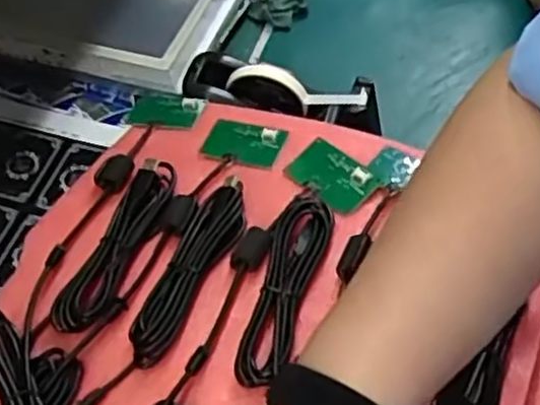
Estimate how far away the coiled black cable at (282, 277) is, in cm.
52.2
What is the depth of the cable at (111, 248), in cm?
55.3
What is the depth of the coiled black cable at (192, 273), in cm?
53.1
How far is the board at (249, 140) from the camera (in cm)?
62.9
